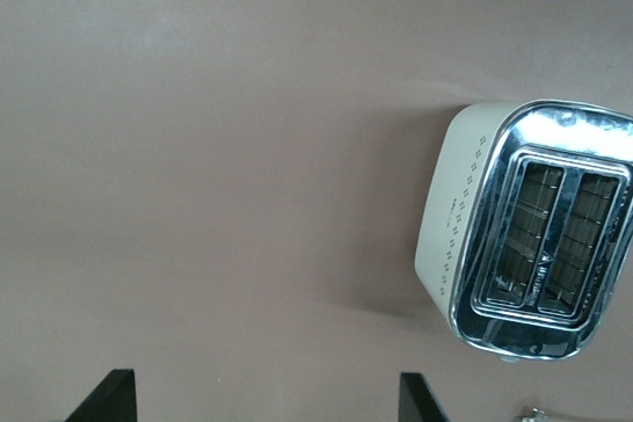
Depth reading at the toaster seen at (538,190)?
[1] 1.172 m [2] 0.441 m [3] 1.911 m [4] 0.719 m
Answer: 2
sideways move needed to align with the toaster?
[1] left 0.248 m [2] right 0.248 m
Answer: 2
